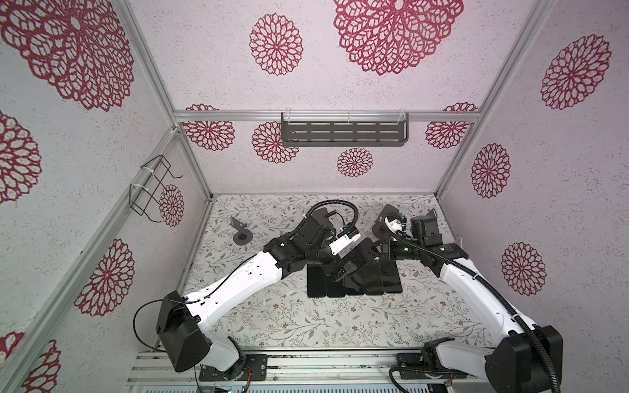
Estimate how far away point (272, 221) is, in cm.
112.9
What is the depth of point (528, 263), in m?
0.778
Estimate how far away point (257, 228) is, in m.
1.110
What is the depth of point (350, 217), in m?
1.152
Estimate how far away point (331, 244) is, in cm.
64.9
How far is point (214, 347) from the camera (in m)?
0.516
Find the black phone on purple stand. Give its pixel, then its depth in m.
(317, 285), 0.926 m
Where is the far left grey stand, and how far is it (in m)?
(243, 236), 1.064 m
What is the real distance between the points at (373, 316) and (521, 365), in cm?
49.3
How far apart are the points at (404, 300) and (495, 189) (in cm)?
53.8
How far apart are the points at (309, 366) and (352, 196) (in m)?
0.773
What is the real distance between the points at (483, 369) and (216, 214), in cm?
110.2
